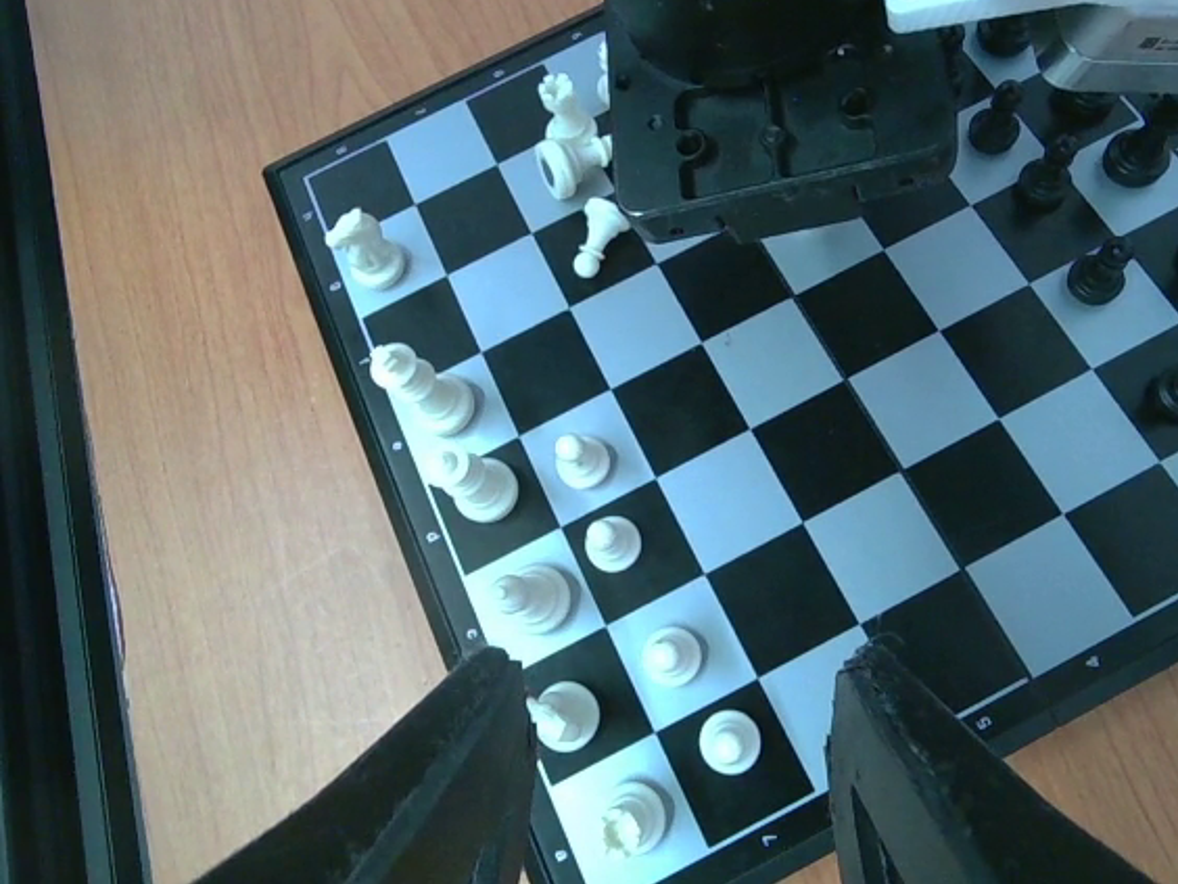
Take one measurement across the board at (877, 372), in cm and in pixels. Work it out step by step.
Real size ~ 24.9 cm
Edge pixels: (407, 558), (1173, 256)
Size in pixels = sqrt((1173 - 407)**2 + (558 - 256)**2) = 823 px
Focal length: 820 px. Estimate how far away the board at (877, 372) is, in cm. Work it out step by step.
Depth = focal length * real size / size in pixels = 820 * 24.9 / 823 = 24.8 cm
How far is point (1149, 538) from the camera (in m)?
0.22
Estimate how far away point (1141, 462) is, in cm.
22.9
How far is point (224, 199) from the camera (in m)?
0.31
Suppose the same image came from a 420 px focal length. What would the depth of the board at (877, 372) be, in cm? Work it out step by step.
Depth = focal length * real size / size in pixels = 420 * 24.9 / 823 = 12.7 cm
